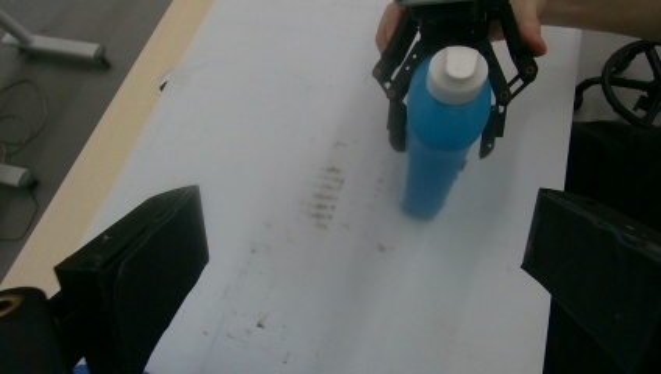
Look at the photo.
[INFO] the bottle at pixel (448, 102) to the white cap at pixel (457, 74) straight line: 1.9 centimetres
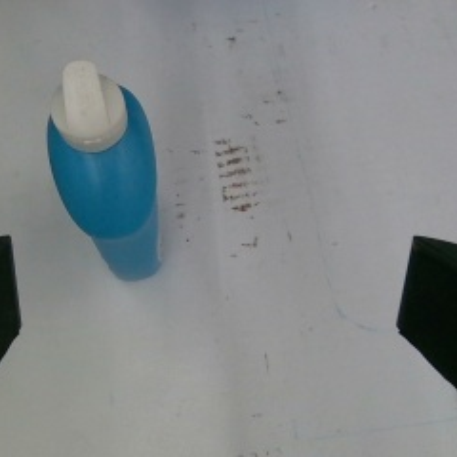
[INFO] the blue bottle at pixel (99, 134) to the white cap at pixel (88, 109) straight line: 1.1 centimetres
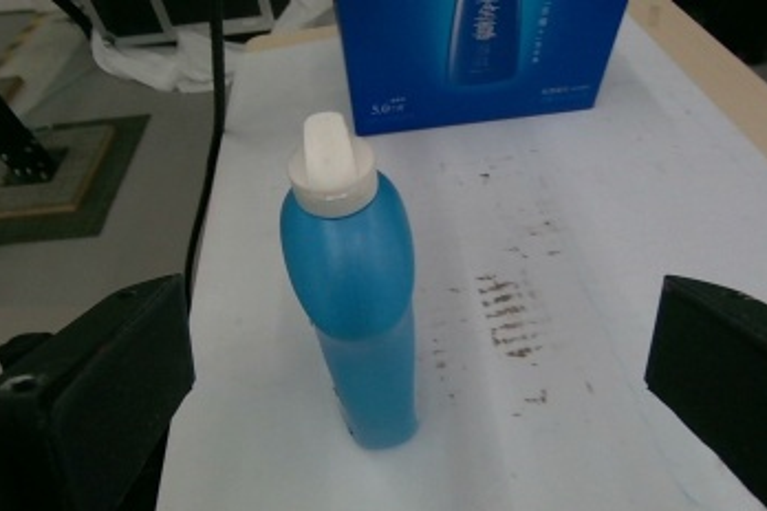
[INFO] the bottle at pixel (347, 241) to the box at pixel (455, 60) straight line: 32.2 centimetres
